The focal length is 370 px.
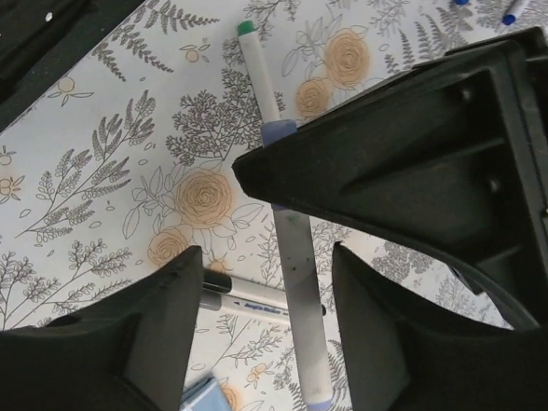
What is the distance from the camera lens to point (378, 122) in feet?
0.372

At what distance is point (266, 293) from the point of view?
0.277 metres

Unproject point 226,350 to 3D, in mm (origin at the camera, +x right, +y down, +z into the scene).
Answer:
(-37, 113, 283)

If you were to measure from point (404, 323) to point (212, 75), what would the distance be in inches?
7.94

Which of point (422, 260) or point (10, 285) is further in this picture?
point (422, 260)

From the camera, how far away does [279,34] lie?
0.244 metres

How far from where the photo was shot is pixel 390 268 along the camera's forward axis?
0.341m

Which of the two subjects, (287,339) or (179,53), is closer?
(179,53)

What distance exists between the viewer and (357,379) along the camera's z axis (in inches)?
4.08

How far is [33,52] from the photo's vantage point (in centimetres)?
19.0

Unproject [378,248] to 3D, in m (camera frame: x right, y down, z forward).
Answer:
(0.094, 0.038, 0.329)

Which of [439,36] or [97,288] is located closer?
[97,288]

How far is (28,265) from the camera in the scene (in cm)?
21.0

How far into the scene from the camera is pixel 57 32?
0.632 ft

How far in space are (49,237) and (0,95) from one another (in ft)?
0.264

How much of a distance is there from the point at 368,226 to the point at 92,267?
180mm

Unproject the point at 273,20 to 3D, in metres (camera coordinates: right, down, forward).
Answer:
(0.000, -0.122, 0.240)

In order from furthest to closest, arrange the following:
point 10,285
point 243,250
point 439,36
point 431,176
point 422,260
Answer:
point 422,260 > point 439,36 > point 243,250 > point 10,285 > point 431,176

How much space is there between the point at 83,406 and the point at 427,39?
13.15 inches

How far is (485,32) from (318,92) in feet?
0.603

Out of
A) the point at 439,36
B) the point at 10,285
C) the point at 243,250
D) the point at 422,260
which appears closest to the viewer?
the point at 10,285

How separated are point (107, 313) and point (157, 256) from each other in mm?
169

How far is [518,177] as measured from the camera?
4.14 inches
